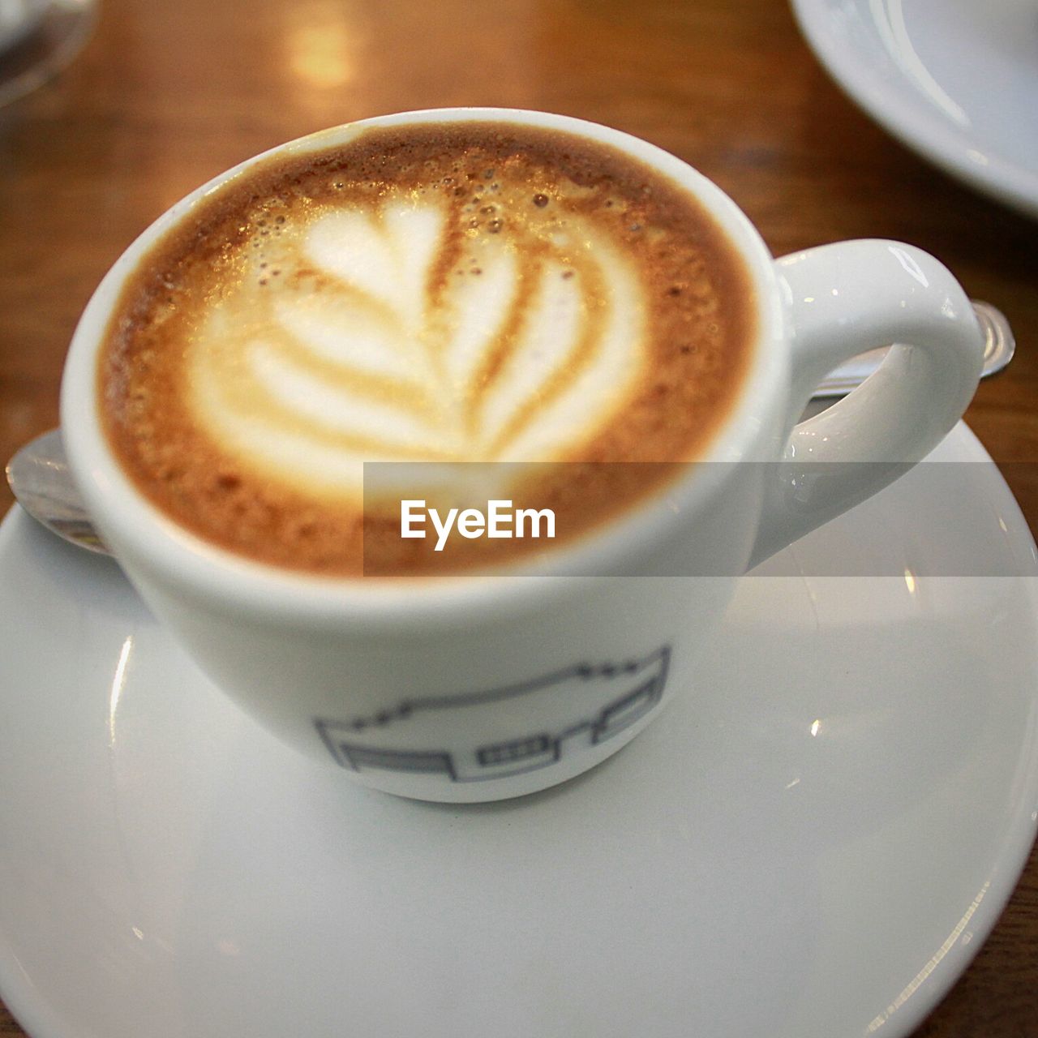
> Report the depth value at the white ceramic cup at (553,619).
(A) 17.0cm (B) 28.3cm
(A)
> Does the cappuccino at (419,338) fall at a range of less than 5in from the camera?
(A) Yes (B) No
(B)
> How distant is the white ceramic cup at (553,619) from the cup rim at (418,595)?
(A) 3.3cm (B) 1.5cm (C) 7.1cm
(B)
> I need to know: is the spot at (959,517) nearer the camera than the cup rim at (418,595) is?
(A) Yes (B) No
(B)
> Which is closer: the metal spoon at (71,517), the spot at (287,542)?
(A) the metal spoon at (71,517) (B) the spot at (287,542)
(B)
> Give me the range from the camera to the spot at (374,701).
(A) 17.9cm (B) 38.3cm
(A)
